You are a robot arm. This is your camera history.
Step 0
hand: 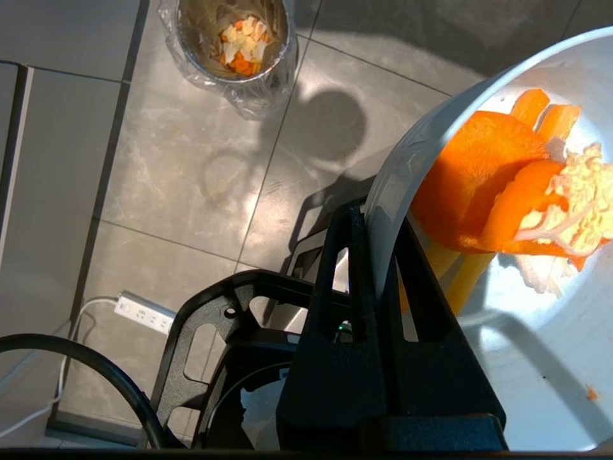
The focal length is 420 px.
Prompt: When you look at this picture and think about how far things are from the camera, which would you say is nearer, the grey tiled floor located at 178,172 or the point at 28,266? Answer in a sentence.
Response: From the camera's viewpoint, the closer of the grey tiled floor located at 178,172 and the point at 28,266 is the point at 28,266.

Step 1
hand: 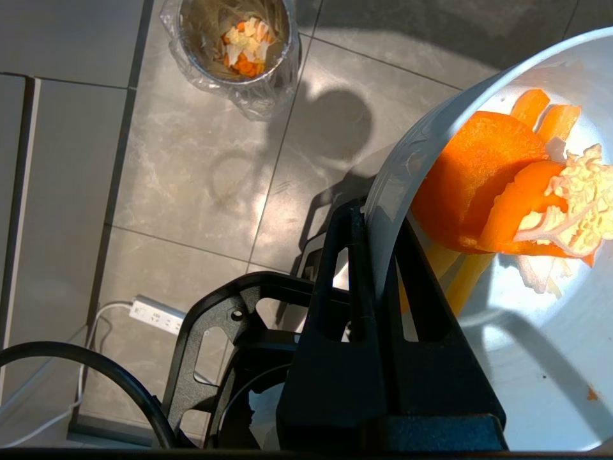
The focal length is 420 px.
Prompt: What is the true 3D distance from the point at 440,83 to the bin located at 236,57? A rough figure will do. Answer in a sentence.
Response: The estimated distance from the bin located at 236,57 to the point at 440,83 is 50 centimeters.

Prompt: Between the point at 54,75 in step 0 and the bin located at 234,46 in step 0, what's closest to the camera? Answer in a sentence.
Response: From the camera's viewpoint, the closer of the point at 54,75 in step 0 and the bin located at 234,46 in step 0 is the point at 54,75 in step 0.

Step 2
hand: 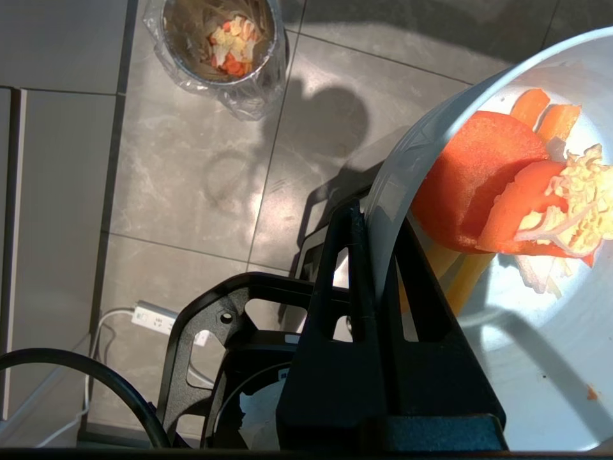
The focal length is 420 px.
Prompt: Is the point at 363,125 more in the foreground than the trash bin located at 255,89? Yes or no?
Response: No

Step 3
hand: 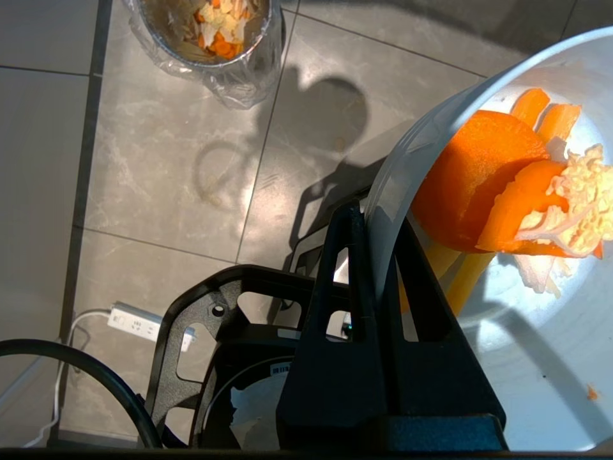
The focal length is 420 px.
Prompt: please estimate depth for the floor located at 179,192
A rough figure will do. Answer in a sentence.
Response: The camera depth at the floor located at 179,192 is 101 centimeters.

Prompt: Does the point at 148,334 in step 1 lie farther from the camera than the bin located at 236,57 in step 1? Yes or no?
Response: Yes

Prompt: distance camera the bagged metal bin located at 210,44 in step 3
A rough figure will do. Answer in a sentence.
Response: Relative to the camera, the bagged metal bin located at 210,44 in step 3 sits at a depth of 86 centimeters.

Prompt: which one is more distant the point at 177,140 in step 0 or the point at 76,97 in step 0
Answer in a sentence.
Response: Comparing the point at 177,140 in step 0 with the point at 76,97 in step 0, the object at greater depth is the point at 177,140 in step 0.

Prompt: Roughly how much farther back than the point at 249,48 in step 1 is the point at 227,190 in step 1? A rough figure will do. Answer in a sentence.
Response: The distance from the camera to the point at 227,190 in step 1 exceeds that to the point at 249,48 in step 1 by 15 centimeters.

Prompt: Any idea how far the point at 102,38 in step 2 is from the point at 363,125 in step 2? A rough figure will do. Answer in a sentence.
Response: From the point at 102,38 in step 2 to the point at 363,125 in step 2 it is 60 centimeters.

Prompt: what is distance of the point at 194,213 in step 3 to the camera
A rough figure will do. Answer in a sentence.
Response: From where the picture was taken, the point at 194,213 in step 3 is about 103 centimeters away.

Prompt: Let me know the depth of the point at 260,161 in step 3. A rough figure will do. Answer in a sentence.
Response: The point at 260,161 in step 3 sits 100 centimeters from the camera.

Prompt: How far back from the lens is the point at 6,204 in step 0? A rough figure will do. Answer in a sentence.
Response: Seen from the camera, the point at 6,204 in step 0 lies at a depth of 67 centimeters.

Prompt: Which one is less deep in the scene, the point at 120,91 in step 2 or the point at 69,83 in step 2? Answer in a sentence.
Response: Of the two, the point at 120,91 in step 2 and the point at 69,83 in step 2, the one nearest the camera is the point at 69,83 in step 2.

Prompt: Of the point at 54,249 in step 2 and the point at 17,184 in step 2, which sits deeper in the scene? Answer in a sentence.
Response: Between the point at 54,249 in step 2 and the point at 17,184 in step 2, the more distant from the lens is the point at 54,249 in step 2.

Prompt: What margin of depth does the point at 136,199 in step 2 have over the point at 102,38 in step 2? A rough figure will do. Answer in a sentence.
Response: The point at 136,199 in step 2 is more remote from the camera than the point at 102,38 in step 2 by 29 centimeters.

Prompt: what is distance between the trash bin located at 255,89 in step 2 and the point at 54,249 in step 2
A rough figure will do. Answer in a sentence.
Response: Measured in 3D, the distance from the trash bin located at 255,89 in step 2 to the point at 54,249 in step 2 is 49 centimeters.

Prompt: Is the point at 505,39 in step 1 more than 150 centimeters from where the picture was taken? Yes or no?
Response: No

